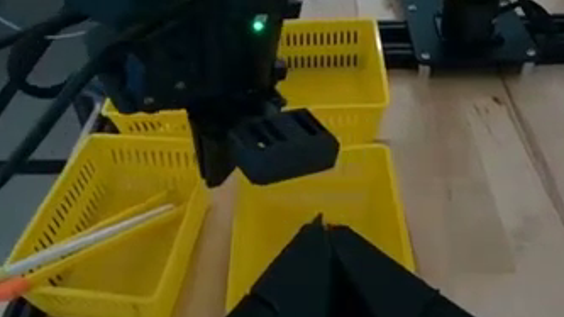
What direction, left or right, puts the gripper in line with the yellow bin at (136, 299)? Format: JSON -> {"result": "left"}
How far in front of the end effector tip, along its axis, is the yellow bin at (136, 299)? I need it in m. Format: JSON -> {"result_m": 0.193}
